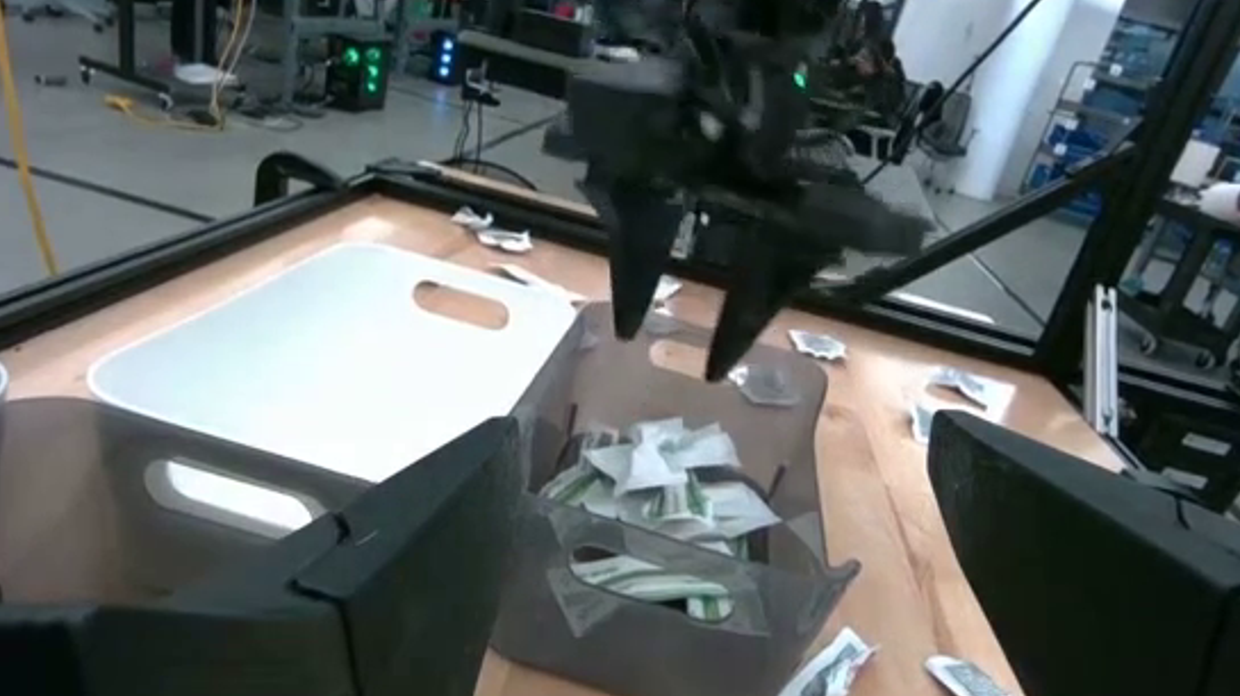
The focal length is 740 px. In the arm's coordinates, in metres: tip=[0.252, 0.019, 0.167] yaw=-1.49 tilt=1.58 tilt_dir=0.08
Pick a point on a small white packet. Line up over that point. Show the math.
Small white packet: at (845, 651)
Going straight down, the gripper lands: below the image
Offset right in the image ≈ 0.114 m
Offset up in the image ≈ 0.146 m
Image right, in the arm's axes = (cos(yaw), sin(yaw)) = (cos(-1.49), sin(-1.49)) = (0.081, -0.997)
Image up, in the arm's axes = (-sin(yaw), cos(yaw)) = (0.997, 0.081)
Move = offset right * image right + offset up * image up = 0.114 * (0.081, -0.997) + 0.146 * (0.997, 0.081) = (0.155, -0.102) m
Goal = tip + move = (0.252, 0.019) + (0.155, -0.102) = (0.407, -0.083) m
Distance to move = sqrt(0.155^2 + (-0.102)^2) = 0.186 m
Lined up before the move (within 0.02 m)? 0.186 >= 0.02, so no
